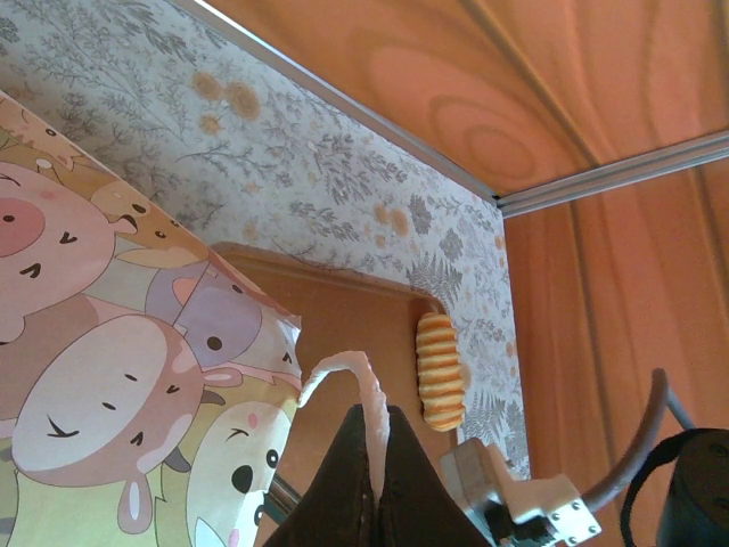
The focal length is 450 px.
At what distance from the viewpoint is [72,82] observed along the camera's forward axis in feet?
1.065

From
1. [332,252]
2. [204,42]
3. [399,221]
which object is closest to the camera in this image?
[204,42]

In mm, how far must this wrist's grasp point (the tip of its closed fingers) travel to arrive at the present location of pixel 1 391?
109

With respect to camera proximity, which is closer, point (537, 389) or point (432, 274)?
point (432, 274)

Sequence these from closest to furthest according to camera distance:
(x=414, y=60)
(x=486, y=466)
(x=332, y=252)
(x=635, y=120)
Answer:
(x=486, y=466), (x=332, y=252), (x=414, y=60), (x=635, y=120)

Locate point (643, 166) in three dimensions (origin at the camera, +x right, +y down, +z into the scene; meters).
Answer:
(0.492, -0.187, 0.780)

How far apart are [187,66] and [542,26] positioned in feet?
1.297

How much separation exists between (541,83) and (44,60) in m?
0.564

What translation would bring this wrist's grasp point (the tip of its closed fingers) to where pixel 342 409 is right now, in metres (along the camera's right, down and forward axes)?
(-0.025, 0.108, 0.363)

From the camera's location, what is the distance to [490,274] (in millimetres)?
797

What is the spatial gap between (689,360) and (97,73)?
0.854 metres

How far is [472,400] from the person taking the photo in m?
0.668

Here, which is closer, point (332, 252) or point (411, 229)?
point (332, 252)

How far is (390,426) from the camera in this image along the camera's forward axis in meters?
0.079

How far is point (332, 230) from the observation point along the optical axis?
50.8 centimetres

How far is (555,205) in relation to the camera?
88.6cm

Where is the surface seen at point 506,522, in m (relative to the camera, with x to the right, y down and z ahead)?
(0.059, 0.105, 0.185)

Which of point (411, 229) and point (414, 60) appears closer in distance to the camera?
point (414, 60)

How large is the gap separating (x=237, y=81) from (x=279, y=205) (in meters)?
0.130

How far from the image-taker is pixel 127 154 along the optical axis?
34.5 cm

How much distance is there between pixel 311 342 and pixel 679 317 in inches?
24.59

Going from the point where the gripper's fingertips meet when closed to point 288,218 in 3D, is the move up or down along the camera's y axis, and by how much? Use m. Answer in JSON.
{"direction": "up", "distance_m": 0.089}

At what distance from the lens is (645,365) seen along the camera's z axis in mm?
732

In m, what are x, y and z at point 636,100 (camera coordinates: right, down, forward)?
(0.393, -0.249, 0.637)

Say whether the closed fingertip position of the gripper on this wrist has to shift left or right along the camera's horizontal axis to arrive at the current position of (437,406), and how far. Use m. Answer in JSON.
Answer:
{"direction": "right", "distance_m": 0.087}

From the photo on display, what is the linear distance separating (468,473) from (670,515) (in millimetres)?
84

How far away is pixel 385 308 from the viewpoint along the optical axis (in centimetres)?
54.6
